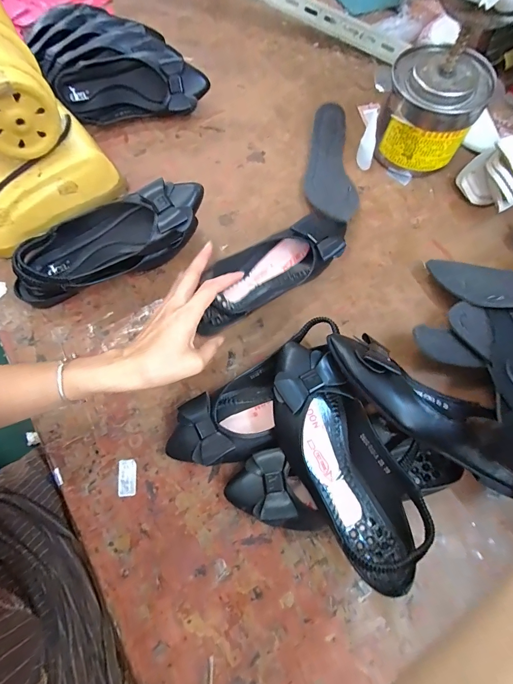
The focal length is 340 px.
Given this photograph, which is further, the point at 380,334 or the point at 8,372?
the point at 380,334

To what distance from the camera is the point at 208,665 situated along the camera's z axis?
342 mm

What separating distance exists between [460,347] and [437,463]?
0.144 m

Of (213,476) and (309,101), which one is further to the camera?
(309,101)

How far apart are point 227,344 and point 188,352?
0.120 meters

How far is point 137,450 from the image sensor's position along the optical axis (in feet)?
1.352

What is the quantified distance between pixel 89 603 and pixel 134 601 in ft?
0.280

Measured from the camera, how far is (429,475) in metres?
0.390

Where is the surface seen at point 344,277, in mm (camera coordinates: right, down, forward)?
(126, -93, 488)

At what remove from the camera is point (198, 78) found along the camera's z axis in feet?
1.848

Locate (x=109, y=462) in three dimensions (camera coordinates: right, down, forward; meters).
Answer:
(-0.176, 0.144, 0.404)

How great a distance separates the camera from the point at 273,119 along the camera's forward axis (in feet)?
1.923

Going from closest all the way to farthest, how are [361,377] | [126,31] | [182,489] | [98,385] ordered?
[98,385]
[361,377]
[182,489]
[126,31]

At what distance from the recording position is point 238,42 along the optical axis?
0.655 meters

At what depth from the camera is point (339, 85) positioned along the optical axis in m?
0.623

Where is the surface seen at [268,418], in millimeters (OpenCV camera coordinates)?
(15, 95, 419)

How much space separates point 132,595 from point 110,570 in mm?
36

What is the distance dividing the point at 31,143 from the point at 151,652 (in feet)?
1.938

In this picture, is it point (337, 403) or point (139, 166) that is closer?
point (337, 403)

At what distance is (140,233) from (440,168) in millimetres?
477

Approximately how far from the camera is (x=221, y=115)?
593mm

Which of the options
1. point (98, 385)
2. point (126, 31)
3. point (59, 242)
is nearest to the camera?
point (98, 385)

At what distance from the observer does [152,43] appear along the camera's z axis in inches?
21.87
